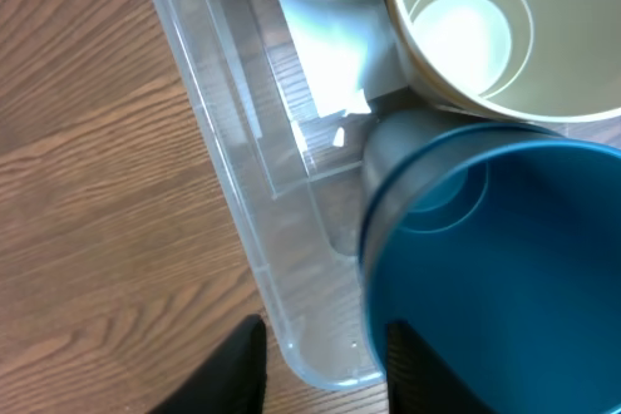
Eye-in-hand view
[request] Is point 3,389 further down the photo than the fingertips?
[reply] Yes.
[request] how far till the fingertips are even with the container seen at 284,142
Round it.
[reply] Roughly 23cm.
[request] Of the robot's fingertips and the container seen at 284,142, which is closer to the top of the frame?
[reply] The container seen at 284,142 is closer to the top edge than the robot's fingertips.
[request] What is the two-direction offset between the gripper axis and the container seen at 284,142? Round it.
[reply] Move the gripper 3cm left and 3cm down.
